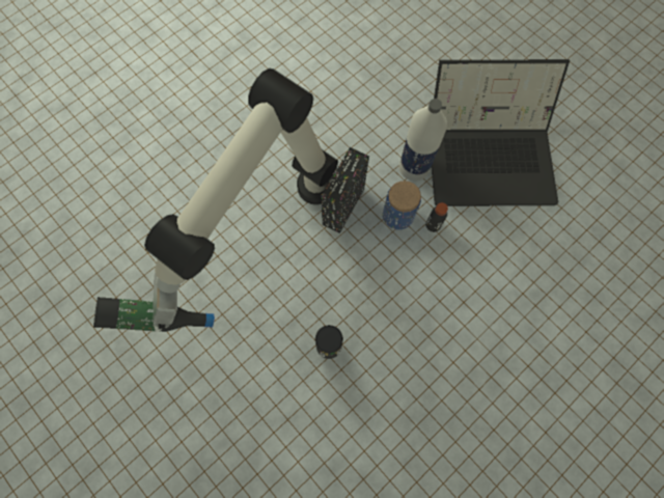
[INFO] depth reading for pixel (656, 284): 4.6 ft
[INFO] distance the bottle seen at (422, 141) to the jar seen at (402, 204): 0.5 ft
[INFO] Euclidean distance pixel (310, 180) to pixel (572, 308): 2.5 ft
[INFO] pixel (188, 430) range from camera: 4.2 ft
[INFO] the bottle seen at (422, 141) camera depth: 4.2 ft
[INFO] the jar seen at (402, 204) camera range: 4.3 ft
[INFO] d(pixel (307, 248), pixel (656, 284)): 3.1 ft
